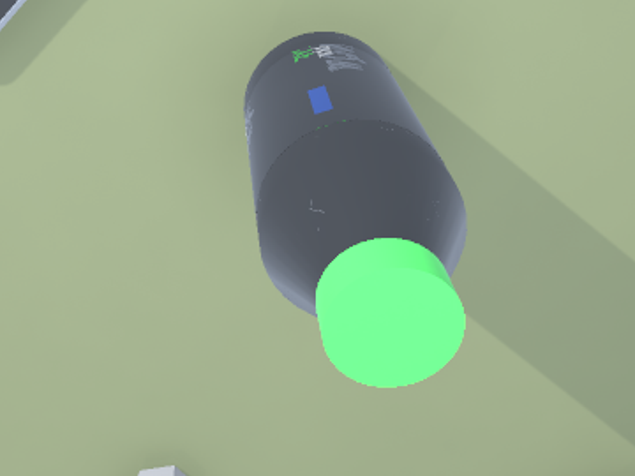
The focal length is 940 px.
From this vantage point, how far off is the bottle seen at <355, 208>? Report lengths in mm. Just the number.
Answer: 216
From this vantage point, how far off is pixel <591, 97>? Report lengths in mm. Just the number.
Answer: 335
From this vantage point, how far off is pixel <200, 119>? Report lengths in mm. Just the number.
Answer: 322
